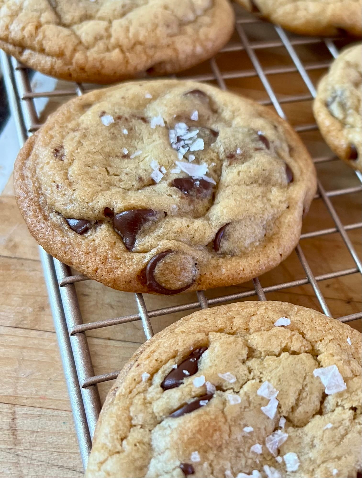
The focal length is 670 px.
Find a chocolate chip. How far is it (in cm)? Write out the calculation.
Position in the image: (153, 280)
Edge pixels: (152, 257), (167, 295)
Size in the image = sqrt((167 - 152)^2 + (295 - 257)^2) = 41 px
Actual size ≈ 1.1 cm
Depth = focal length * actual size / size in the image = 670 * 1.1 / 41 = 18.0 cm
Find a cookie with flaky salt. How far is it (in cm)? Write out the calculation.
Position in the image: (165, 187)
Edge pixels: (14, 180), (313, 192)
Size in the image = sqrt((313 - 14)^2 + (192 - 180)^2) = 299 px
Actual size ≈ 8.7 cm
Depth = focal length * actual size / size in the image = 670 * 8.7 / 299 = 19.5 cm
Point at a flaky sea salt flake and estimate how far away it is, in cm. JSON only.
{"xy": [330, 379], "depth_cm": 16.8}
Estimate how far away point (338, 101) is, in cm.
22.8
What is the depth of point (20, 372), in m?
0.189
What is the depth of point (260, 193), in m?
0.198
